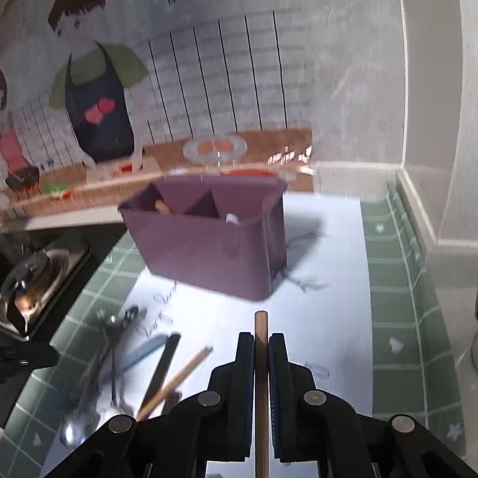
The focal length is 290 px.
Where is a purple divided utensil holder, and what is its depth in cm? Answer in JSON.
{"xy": [190, 244], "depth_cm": 29.3}
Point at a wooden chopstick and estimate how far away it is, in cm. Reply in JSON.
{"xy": [146, 411], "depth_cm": 22.7}
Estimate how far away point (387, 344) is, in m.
0.252
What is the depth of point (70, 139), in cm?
48.3
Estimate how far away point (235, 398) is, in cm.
7.9
